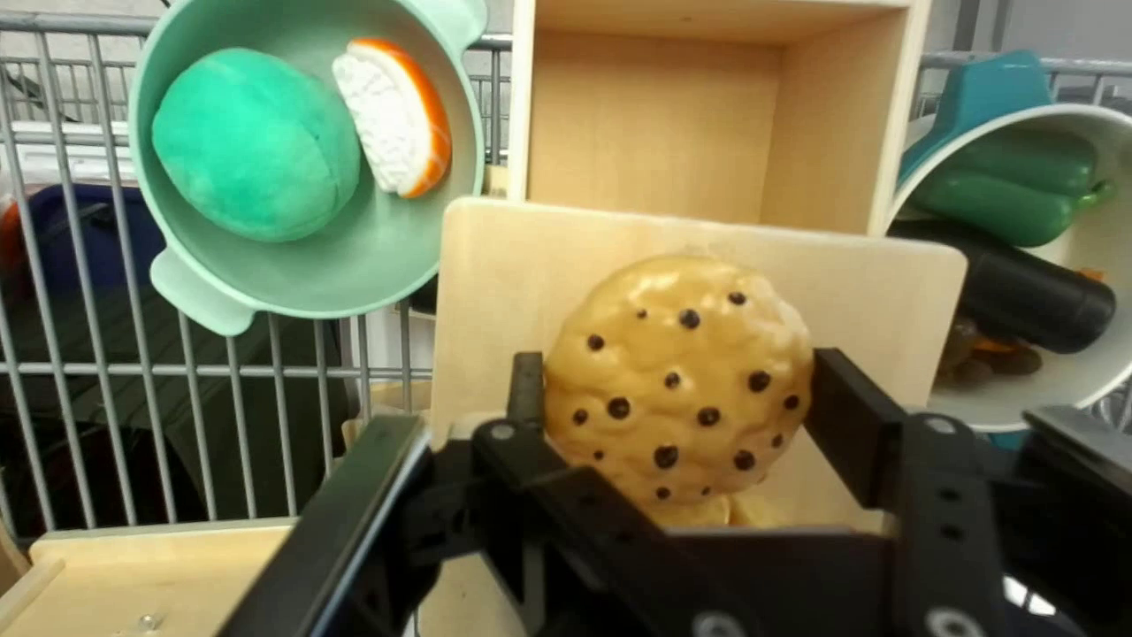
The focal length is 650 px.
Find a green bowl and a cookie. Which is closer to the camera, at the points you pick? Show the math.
Green bowl: pixel (348, 271), depth ~ 26.3 cm
Cookie: pixel (682, 352), depth ~ 14.9 cm
Compare the depths: 14.9 < 26.3
Closer: cookie
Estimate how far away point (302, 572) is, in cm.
8.6
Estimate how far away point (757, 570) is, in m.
0.088
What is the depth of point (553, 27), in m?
0.236
